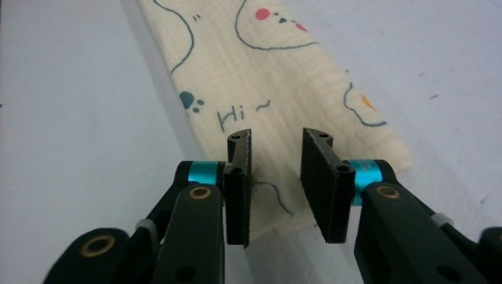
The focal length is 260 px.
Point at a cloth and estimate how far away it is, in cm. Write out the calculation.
Location: (258, 79)
Edges: (193, 129), (327, 56)
Apparent span = sqrt((327 - 193)^2 + (129 - 56)^2) = 153 px
Physical span: about 8.0 cm
Depth = focal length * physical span / apparent span = 260 * 8.0 / 153 = 13.6 cm
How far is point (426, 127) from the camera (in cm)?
12.1
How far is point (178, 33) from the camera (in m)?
0.168
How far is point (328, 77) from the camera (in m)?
0.117
